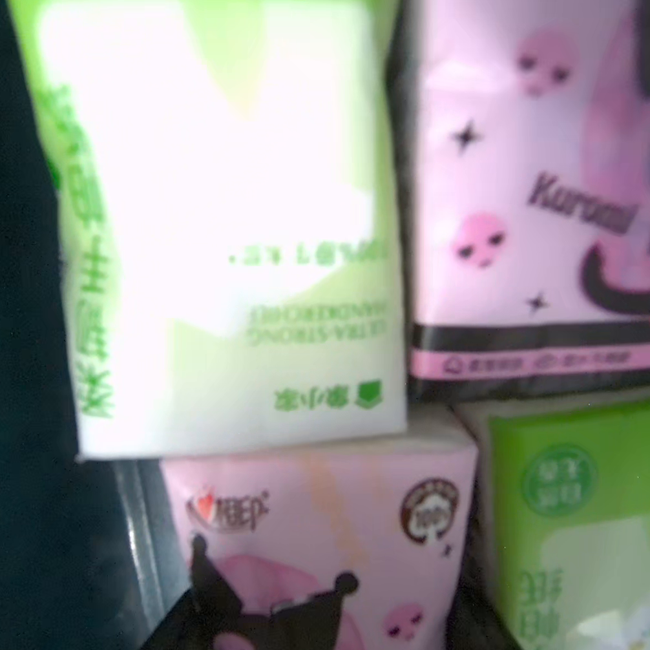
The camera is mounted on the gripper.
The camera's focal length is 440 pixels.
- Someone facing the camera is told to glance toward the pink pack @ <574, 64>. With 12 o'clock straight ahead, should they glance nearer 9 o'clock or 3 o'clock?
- 9 o'clock
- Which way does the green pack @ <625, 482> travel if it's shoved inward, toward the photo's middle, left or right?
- left
